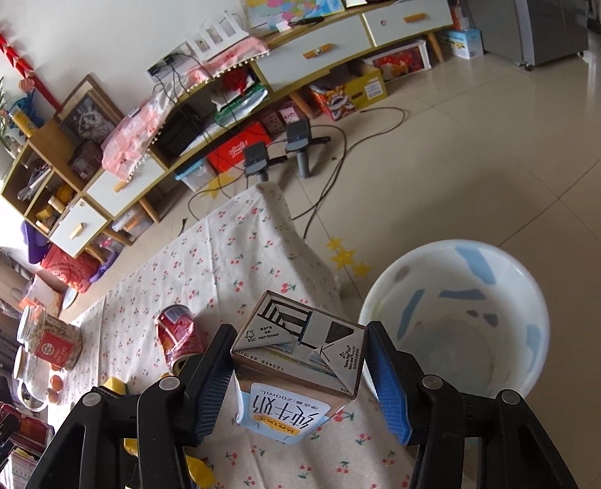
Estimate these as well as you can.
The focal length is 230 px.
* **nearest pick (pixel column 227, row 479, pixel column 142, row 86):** Pixel column 227, row 479
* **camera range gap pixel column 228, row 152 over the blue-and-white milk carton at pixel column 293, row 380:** 41.8 inches
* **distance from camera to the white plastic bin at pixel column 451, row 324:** 14.1 inches
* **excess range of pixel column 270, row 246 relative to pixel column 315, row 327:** 9.8 inches
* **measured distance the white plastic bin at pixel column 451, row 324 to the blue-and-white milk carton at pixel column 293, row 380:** 14.0 inches
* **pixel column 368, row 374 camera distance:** 8.7 inches
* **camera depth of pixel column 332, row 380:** 3.6 inches
